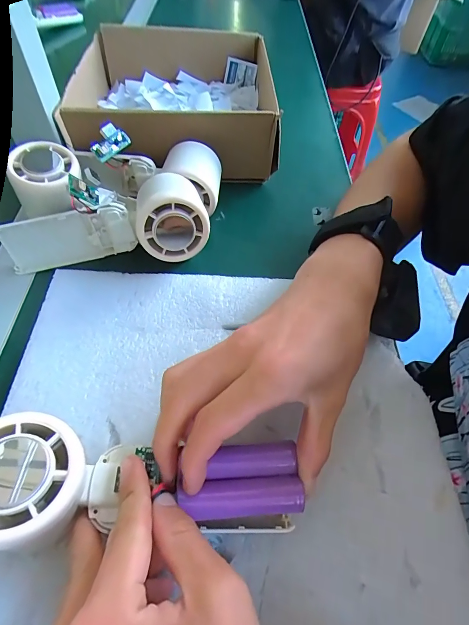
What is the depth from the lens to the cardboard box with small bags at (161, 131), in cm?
40.3
